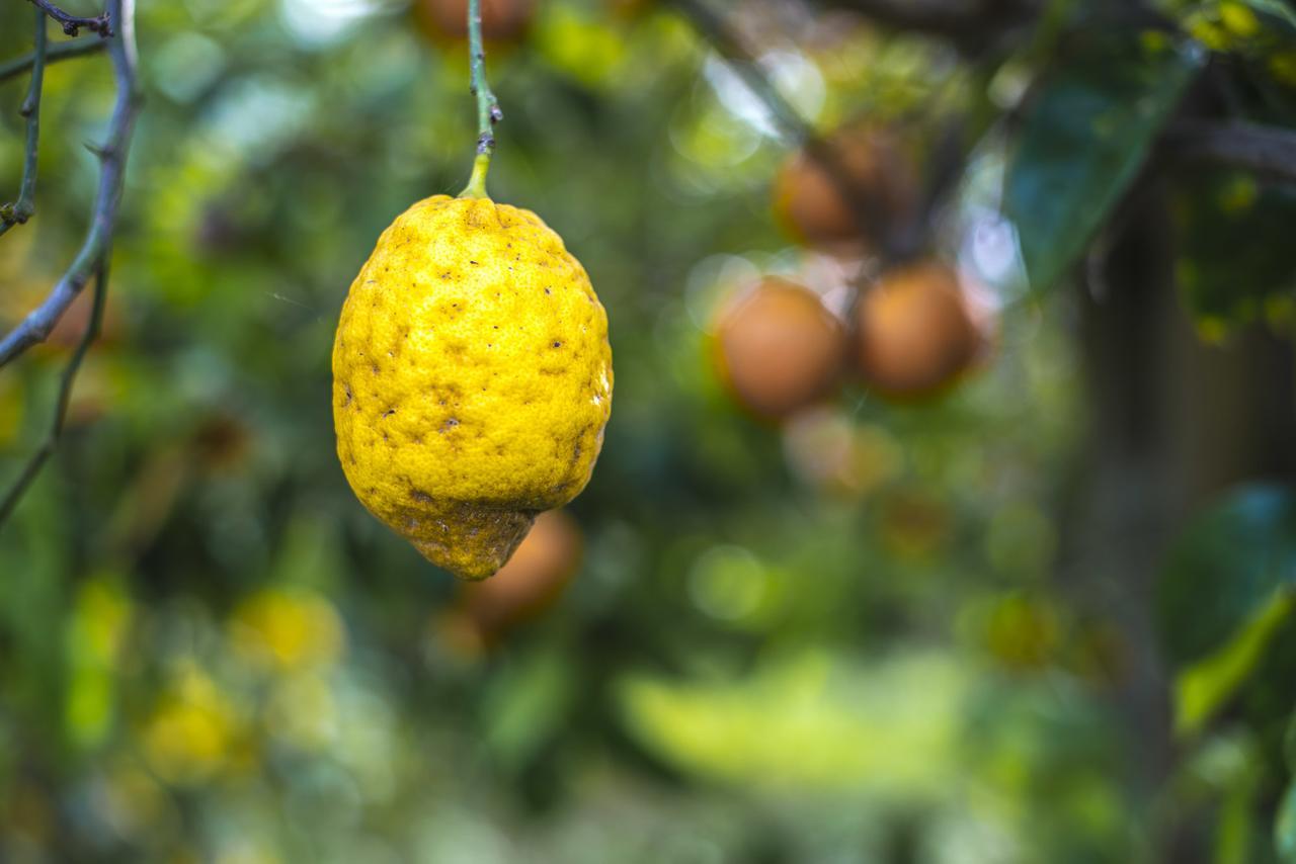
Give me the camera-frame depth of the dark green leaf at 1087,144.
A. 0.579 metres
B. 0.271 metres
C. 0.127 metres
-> A.
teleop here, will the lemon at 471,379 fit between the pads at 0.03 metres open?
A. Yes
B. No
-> B.
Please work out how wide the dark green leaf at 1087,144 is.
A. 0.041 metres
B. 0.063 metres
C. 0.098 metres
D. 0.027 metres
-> A.
